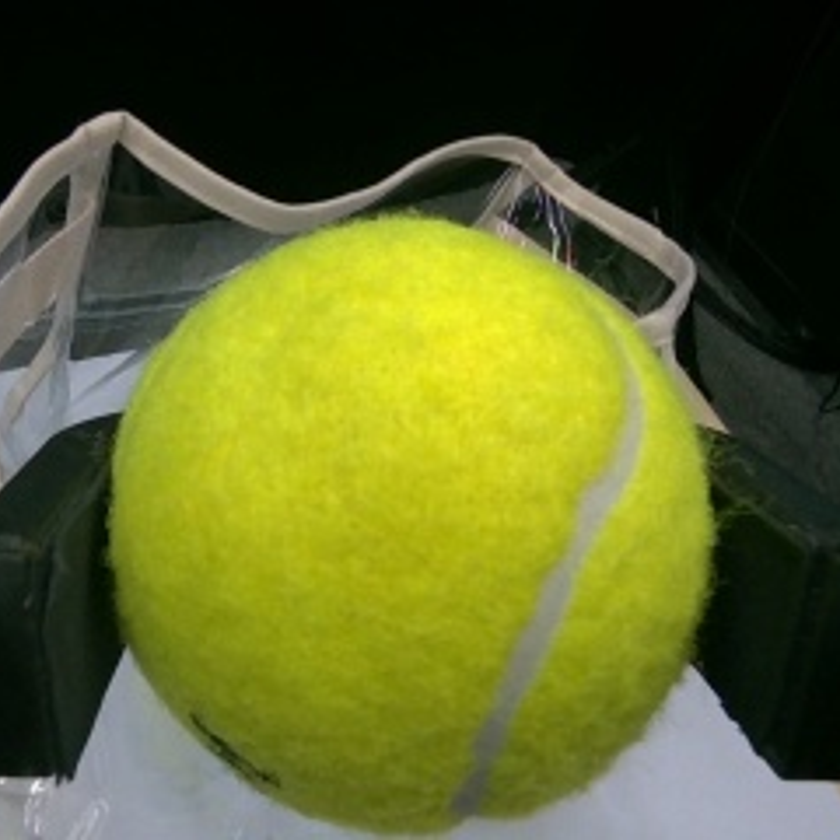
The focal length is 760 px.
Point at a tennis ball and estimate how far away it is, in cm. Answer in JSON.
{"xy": [411, 516], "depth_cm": 4.9}
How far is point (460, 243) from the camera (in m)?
0.062
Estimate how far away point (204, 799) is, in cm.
30.2
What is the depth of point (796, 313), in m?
1.469
